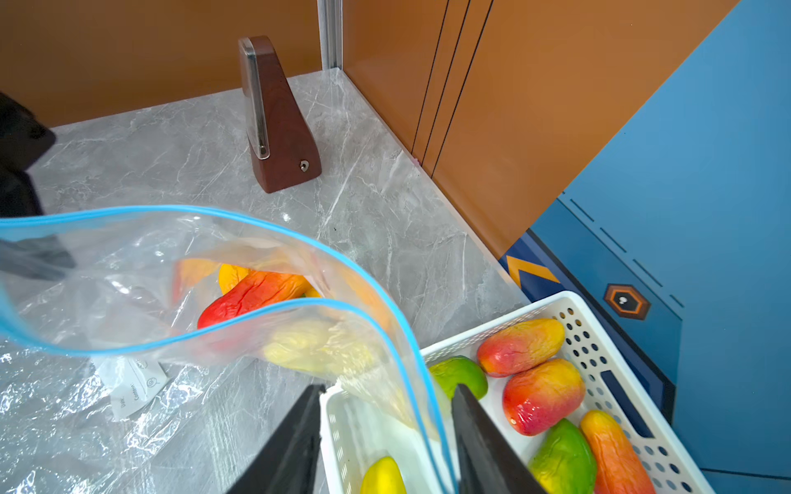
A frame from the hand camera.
### Relative to the white basket at pixel <600, 342>, is the camera's pointing error a leftward one?
yes

### Seen from the camera, would moving rightward make the gripper's sideways miss of the brown metronome worse?
yes

### Which side of the photo is the white basket at pixel <600, 342> not on, left or right?
left

